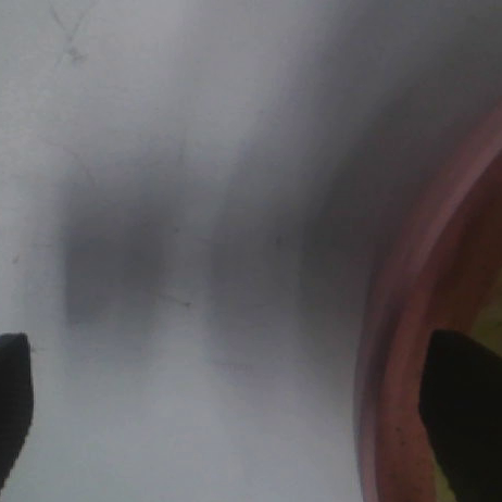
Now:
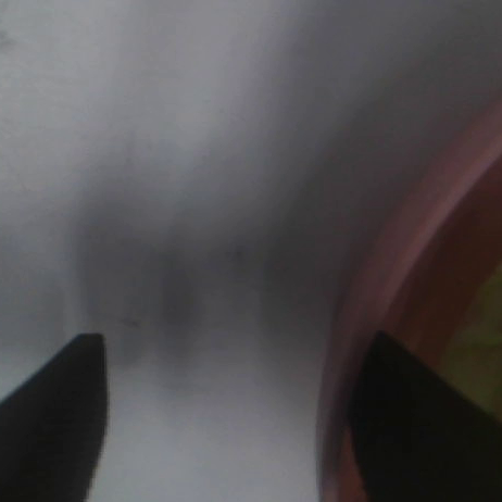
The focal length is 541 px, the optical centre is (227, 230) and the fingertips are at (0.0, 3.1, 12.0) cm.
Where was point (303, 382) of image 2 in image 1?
[337, 358]
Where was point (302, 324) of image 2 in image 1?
[337, 304]
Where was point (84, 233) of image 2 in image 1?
[143, 221]
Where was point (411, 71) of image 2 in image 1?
[429, 72]
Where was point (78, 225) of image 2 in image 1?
[138, 214]
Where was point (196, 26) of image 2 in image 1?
[238, 37]
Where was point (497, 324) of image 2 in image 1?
out of view
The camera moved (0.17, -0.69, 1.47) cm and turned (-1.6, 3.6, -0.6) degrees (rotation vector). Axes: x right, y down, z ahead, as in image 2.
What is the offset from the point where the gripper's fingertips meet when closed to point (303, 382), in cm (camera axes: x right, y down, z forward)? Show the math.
Same point in image 1: (337, 358)
Lens distortion: small
With the camera's turn undone = (337, 358) rotated by (1.6, -3.6, 0.6) degrees = (300, 342)
Parallax in y = 342 - 382 = -40 px
Pixels from centre = 342 - 230 = 112 px
Depth = (focal length * move down - pixels from centre * move ahead) / parallax = (541 * (-0.69) - 112 * 1.47) / (-40) = (-373.29 - 164.64) / (-40) = -537.93 / (-40) = 13.4 cm
Right of the camera = (x - centre x) * depth / focal length = (303 - 227) * 13.4 / 541 = 1.9 cm
Down from the camera = (y - centre y) * depth / focal length = (382 - 230) * 13.4 / 541 = 3.8 cm
Offset = (right, down, depth) - fingertips = (1.9, 3.8, 13.4) - (0.0, 3.1, 12.0) = (1.9, 0.7, 1.4) cm
Between the fingers? maybe
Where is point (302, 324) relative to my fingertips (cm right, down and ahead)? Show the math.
Same point in image 1: (337, 304)
Lens distortion: small
With the camera's turn undone = (337, 304) rotated by (1.6, -3.6, 0.6) degrees = (301, 289)
Parallax in y = 289 - 324 = -35 px
Pixels from centre = 289 - 230 = 59 px
Depth = (focal length * move down - pixels from centre * move ahead) / parallax = (541 * (-0.69) - 59 * 1.47) / (-35) = (-373.29 - 86.73) / (-35) = -460.02 / (-35) = 13.1 cm
Right of the camera = (x - centre x) * depth / focal length = (302 - 227) * 13.1 / 541 = 1.8 cm
Down from the camera = (y - centre y) * depth / focal length = (324 - 230) * 13.1 / 541 = 2.3 cm
Offset = (right, down, depth) - fingertips = (1.8, 2.3, 13.1) - (0.0, 3.1, 12.0) = (1.8, -0.8, 1.1) cm
Between the fingers? maybe
